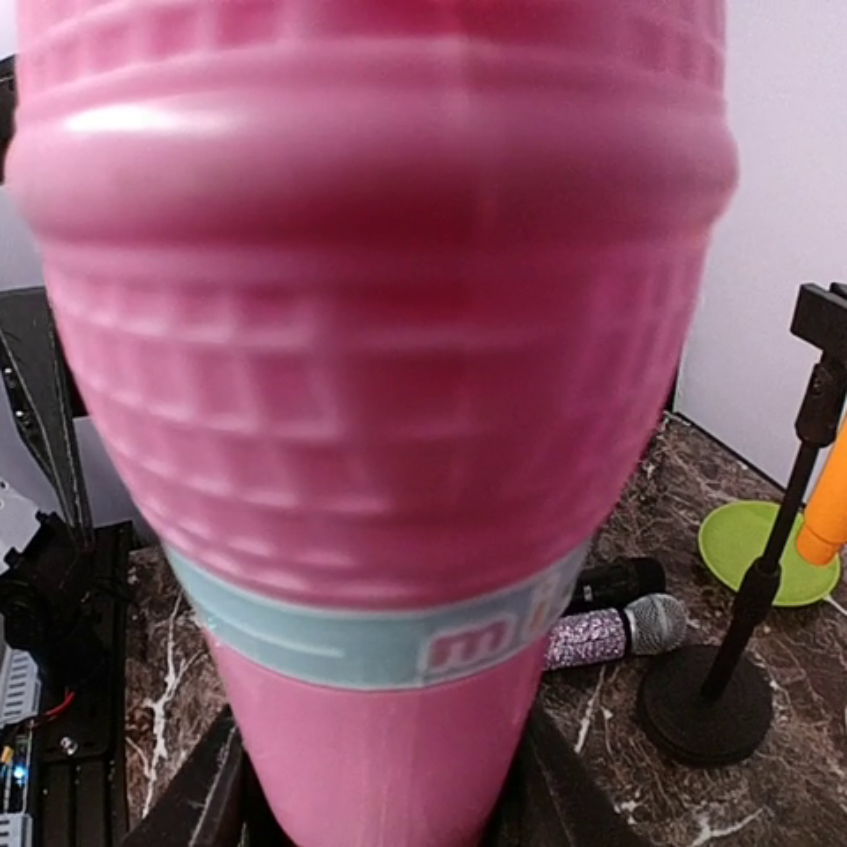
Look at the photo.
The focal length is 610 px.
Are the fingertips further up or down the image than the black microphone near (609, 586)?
Down.
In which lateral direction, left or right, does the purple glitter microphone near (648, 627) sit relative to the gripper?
Right.
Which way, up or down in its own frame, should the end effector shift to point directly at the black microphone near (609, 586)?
Down.
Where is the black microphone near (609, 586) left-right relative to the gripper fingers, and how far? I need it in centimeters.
Right: 18.7cm.
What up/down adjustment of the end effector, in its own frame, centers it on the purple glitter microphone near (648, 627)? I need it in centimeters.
Down: 22.9cm.
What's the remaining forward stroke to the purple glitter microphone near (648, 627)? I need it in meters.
~0.244m.
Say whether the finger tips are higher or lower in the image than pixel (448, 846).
Higher.
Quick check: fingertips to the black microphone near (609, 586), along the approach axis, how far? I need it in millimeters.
~294mm.
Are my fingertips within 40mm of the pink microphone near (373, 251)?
No.
